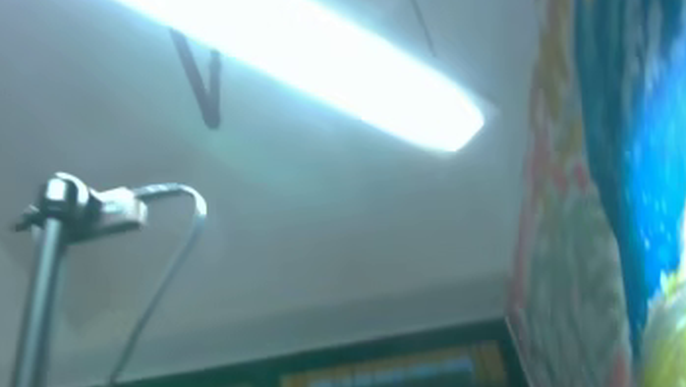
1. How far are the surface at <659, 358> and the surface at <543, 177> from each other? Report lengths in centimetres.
I get 99.7 cm.
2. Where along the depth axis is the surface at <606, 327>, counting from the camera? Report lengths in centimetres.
Approximately 200.9 cm.
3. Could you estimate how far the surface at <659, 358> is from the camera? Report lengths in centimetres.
163.6 cm, roughly.
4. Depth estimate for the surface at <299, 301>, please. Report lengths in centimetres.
Around 315.9 cm.
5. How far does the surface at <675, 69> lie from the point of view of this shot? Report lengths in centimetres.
About 139.1 cm.
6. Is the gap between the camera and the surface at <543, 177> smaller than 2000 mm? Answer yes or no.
no
